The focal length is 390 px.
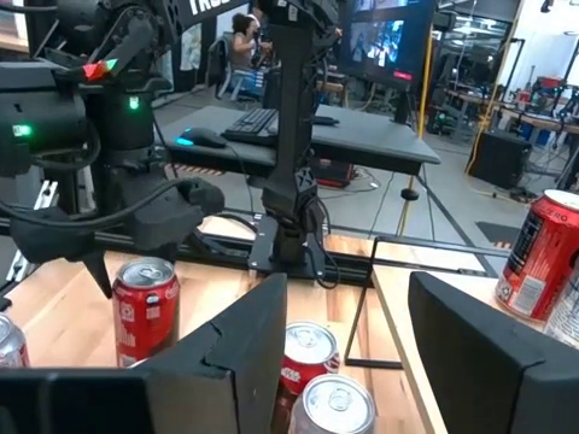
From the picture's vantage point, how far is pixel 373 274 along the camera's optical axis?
0.424m

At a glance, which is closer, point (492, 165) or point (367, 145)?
point (367, 145)

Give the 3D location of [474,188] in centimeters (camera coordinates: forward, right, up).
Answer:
(401.8, 196.9, 30.0)

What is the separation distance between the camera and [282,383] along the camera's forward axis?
330mm

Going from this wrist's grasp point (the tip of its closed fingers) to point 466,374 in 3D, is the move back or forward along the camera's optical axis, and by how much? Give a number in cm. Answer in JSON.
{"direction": "back", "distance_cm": 3.6}

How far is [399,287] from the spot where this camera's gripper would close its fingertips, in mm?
310

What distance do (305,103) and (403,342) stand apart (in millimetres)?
338

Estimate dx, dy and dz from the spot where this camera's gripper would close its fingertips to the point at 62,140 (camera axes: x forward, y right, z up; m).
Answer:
(0.193, -0.186, 0.076)

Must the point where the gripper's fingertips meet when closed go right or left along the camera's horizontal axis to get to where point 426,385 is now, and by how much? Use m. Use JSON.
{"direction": "right", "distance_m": 0.084}

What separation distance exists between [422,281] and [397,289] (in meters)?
0.312

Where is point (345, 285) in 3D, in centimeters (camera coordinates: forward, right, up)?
(65.2, 9.5, -11.5)

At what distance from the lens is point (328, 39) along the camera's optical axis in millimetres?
489

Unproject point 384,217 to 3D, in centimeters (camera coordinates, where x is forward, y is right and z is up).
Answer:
(291.2, 71.9, -0.5)

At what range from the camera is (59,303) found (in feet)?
1.720

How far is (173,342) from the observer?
14.81 inches

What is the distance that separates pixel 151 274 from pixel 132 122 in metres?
0.134

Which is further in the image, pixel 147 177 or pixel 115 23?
pixel 147 177

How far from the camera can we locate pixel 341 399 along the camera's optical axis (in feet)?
0.962

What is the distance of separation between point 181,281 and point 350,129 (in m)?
0.740

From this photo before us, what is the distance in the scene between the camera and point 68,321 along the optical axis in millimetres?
497

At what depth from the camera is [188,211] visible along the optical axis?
0.352m

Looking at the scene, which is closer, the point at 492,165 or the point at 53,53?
the point at 53,53

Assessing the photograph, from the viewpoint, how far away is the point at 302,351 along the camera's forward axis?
335mm

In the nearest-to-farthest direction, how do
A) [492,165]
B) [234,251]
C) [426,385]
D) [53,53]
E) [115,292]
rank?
[426,385] < [53,53] < [115,292] < [234,251] < [492,165]

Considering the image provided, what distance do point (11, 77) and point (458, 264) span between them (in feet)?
2.393

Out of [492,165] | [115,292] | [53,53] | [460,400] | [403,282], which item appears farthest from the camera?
[492,165]

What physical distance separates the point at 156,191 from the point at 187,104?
4.814m
